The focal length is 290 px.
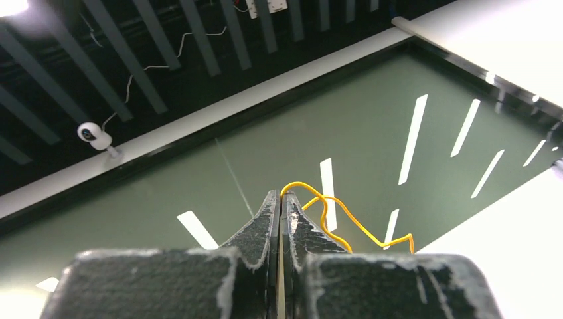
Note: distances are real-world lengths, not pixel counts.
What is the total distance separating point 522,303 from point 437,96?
975mm

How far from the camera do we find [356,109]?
1376 millimetres

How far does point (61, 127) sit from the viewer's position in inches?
47.17

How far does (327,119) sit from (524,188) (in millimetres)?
784

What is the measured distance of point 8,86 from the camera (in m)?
1.041

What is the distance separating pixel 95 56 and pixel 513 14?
6.647 ft

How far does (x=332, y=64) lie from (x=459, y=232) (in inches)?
41.79

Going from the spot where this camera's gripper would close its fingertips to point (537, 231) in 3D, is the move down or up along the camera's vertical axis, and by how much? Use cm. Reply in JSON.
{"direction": "down", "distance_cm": 15.9}

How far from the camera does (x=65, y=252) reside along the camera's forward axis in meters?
1.084

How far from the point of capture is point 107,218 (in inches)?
45.70

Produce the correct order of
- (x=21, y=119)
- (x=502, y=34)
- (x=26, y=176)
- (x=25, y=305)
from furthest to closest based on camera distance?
(x=502, y=34), (x=26, y=176), (x=21, y=119), (x=25, y=305)

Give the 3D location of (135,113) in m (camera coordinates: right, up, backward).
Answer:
(-0.694, 0.216, -1.309)

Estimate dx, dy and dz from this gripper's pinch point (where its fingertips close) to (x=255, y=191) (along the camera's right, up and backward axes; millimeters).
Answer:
(-121, -106, -996)

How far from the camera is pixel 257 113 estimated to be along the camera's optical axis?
142.8cm

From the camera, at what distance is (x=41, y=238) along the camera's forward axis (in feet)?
3.728

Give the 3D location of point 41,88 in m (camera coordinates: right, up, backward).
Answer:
(-0.941, 0.275, -1.091)

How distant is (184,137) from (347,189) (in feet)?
2.527

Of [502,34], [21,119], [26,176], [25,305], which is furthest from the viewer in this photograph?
[502,34]

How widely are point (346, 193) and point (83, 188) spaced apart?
1.125 metres

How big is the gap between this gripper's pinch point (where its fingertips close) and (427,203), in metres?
1.000

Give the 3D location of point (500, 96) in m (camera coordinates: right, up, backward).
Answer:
(0.944, 0.280, -1.248)

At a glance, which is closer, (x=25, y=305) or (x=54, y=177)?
(x=25, y=305)

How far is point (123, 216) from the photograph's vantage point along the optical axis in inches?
45.55

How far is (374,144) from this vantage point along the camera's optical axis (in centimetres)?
122.0

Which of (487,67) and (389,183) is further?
(487,67)

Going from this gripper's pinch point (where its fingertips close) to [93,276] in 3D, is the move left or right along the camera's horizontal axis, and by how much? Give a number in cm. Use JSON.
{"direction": "left", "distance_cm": 2.0}
